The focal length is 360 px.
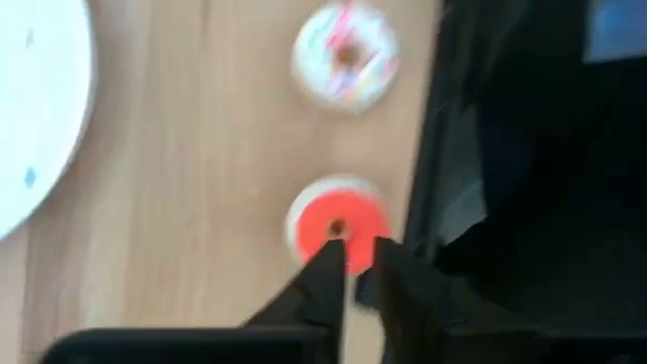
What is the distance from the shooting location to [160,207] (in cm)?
17.5

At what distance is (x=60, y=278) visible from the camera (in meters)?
0.171

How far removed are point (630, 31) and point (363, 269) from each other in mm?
199

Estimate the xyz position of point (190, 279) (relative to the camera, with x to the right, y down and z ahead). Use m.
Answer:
(-0.066, 0.049, 0.180)

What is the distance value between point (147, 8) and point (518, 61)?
7.44 inches

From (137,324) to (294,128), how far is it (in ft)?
0.411

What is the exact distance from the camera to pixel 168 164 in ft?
0.569

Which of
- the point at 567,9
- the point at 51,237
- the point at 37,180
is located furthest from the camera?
the point at 567,9

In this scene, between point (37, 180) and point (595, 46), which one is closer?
point (37, 180)

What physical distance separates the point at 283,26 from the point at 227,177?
7.9cm

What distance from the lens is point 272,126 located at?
7.04 inches

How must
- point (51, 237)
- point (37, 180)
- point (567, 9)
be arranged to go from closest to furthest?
point (37, 180) < point (51, 237) < point (567, 9)

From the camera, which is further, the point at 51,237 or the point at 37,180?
the point at 51,237

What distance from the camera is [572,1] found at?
193 millimetres

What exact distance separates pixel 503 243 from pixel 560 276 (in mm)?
44

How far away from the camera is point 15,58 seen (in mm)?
153

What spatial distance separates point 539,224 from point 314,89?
151 mm

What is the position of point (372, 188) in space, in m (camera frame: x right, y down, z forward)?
(0.025, 0.003, 0.189)

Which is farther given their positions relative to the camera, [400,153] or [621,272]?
[621,272]

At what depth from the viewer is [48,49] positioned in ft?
0.494

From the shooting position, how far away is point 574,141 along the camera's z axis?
0.206m

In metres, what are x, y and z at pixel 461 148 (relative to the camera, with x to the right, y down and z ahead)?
(0.075, -0.018, 0.195)

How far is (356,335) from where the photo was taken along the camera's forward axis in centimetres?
19.4
